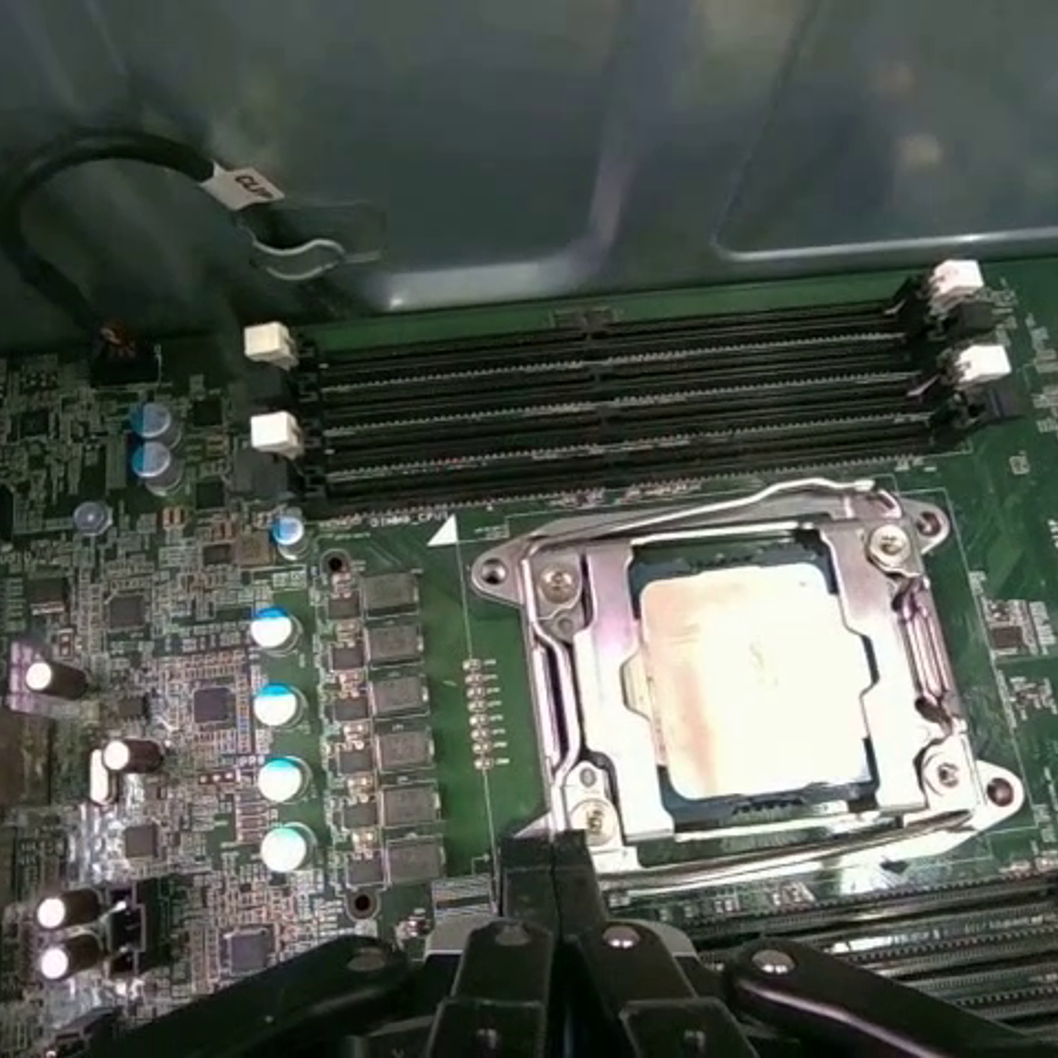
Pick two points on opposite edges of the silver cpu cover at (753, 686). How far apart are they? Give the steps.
Actual size ≈ 8.3 cm
Endpoints: (540, 721), (945, 655)
Size in the image = √((945 - 540)² + (721 - 655)²) = 410 px
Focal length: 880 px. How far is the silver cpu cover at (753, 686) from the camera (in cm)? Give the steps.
Depth = focal length · actual size / size in the image = 880 · 8.3 / 410 = 17.8 cm
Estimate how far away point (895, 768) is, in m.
0.167
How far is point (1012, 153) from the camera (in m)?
0.174
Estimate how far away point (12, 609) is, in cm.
17.6
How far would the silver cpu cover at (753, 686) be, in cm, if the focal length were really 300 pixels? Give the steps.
Depth = focal length · actual size / size in the image = 300 · 8.3 / 410 = 6.1 cm
